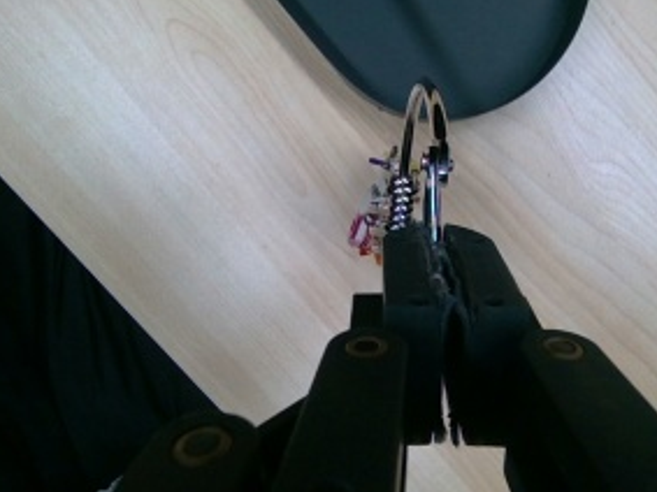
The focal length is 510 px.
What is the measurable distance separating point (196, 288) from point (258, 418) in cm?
9.6

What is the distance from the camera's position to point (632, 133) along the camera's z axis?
288 mm

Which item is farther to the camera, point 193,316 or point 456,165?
point 193,316

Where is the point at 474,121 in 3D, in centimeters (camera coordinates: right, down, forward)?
(8.8, -7.5, 29.6)

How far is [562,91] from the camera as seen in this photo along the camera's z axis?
0.944 ft

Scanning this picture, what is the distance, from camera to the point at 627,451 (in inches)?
1.98

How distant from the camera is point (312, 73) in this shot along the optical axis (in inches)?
11.81

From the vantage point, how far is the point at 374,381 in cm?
6.7

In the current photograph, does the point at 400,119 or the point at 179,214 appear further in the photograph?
the point at 179,214

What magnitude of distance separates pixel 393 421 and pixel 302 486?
0.01 m

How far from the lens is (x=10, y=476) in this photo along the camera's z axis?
37.2 cm

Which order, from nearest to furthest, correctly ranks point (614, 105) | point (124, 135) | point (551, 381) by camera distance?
point (551, 381)
point (614, 105)
point (124, 135)

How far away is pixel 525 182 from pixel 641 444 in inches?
10.62

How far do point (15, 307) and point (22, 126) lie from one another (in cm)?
12.5

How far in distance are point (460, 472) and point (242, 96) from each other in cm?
28.2

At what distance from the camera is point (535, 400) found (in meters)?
0.07

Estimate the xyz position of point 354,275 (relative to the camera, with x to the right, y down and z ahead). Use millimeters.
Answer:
(17, 18, 319)

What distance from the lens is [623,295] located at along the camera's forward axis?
305 millimetres

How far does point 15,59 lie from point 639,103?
14.53 inches

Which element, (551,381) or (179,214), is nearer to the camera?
(551,381)

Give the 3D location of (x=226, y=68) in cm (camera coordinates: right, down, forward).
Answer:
(-5.8, -10.4, 30.4)

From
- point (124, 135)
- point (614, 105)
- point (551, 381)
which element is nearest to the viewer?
point (551, 381)

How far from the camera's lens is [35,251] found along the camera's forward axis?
364mm
